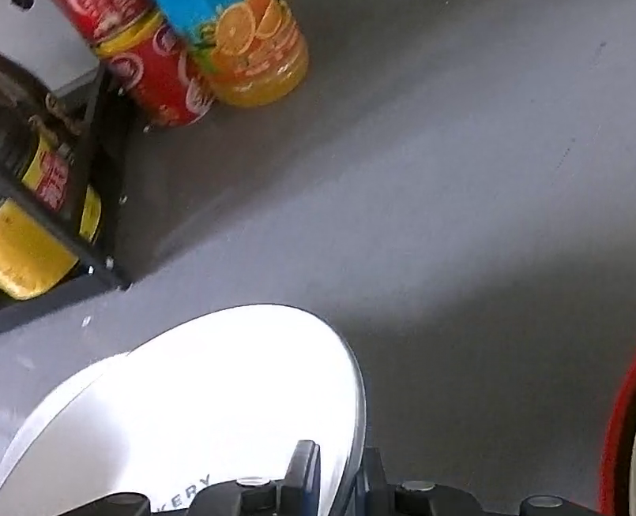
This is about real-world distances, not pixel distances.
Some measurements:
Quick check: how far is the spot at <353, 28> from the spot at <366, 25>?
1.1 centimetres.
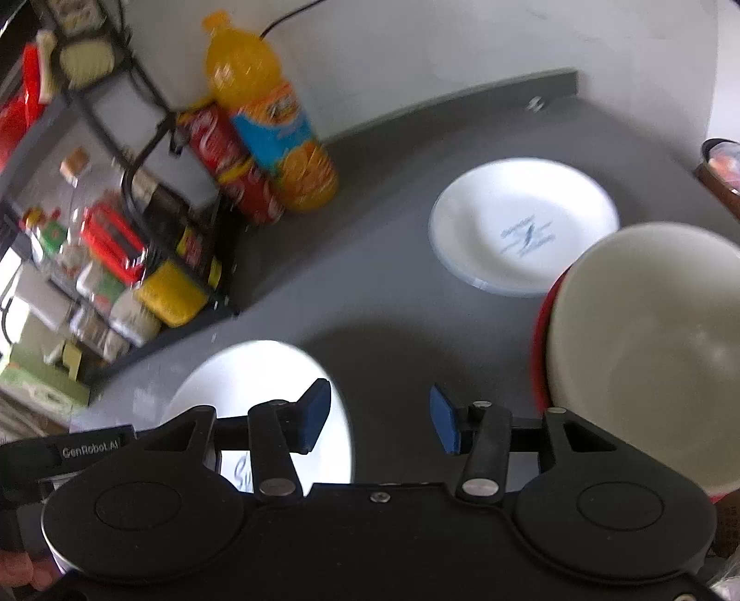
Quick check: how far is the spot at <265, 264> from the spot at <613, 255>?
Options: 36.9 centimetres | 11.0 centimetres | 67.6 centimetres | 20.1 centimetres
36.9 centimetres
